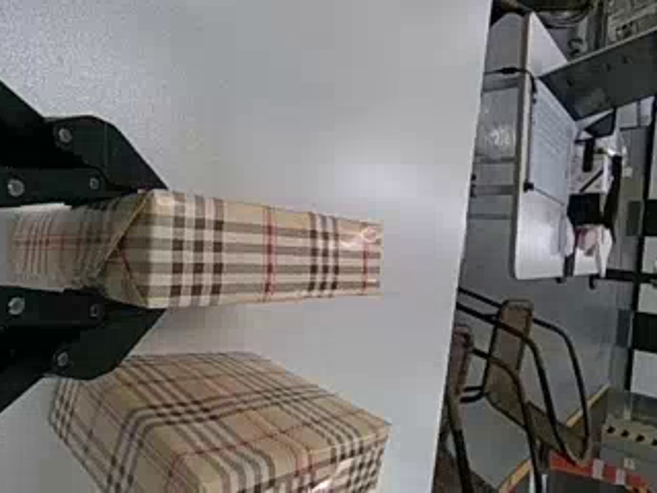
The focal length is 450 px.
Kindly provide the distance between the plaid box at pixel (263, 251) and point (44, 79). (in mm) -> Around 126 millimetres, point to point.
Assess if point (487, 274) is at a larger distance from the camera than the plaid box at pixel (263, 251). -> Yes
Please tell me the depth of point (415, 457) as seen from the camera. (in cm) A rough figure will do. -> Close to 45 centimetres.
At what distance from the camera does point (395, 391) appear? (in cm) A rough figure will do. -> I'd say 41 centimetres.
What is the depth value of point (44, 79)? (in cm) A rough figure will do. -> It's roughly 19 centimetres from the lens.
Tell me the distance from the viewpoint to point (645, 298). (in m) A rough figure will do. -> Depth: 8.24 metres.
